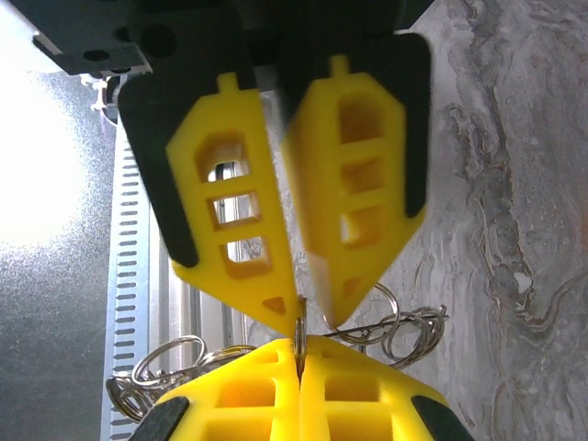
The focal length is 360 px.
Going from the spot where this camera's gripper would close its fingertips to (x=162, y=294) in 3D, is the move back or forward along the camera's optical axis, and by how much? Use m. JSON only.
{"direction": "forward", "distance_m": 0.258}

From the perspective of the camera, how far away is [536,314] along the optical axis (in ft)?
1.189

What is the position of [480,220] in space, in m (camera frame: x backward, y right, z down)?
(-0.394, 0.204, -0.001)

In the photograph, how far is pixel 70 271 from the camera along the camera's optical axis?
1.162 feet

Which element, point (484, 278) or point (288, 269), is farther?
point (484, 278)

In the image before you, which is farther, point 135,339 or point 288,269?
point 135,339

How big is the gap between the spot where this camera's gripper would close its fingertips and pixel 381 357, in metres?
0.273

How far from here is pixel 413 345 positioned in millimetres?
347

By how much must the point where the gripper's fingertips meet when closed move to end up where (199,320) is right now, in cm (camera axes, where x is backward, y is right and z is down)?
(-25.2, -9.3, 6.0)

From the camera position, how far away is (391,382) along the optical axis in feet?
0.223

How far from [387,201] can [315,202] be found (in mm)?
17

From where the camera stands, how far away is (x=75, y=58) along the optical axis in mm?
82

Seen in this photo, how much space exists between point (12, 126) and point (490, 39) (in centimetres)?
60.8

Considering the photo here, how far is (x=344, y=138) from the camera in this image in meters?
0.086

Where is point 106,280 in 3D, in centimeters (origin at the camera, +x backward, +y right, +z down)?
(-35.3, -18.7, 5.9)

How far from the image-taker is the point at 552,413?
0.332m

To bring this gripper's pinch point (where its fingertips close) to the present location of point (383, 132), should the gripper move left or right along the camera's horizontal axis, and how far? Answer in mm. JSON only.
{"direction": "right", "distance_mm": 18}

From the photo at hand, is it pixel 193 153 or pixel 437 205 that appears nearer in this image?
pixel 193 153

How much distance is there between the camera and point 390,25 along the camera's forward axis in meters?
0.070

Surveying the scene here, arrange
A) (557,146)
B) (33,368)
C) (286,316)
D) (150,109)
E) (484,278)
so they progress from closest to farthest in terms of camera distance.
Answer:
1. (150,109)
2. (286,316)
3. (33,368)
4. (484,278)
5. (557,146)

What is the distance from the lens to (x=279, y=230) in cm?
7.8

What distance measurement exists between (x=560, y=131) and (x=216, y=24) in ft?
1.684

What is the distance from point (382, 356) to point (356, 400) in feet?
0.946

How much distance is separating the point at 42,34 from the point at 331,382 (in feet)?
0.299

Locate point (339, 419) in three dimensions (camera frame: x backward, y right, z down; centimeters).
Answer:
(-5.9, 0.7, 3.3)

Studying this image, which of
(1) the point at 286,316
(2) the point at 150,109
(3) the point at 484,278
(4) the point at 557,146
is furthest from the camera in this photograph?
(4) the point at 557,146

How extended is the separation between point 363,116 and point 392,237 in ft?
0.096
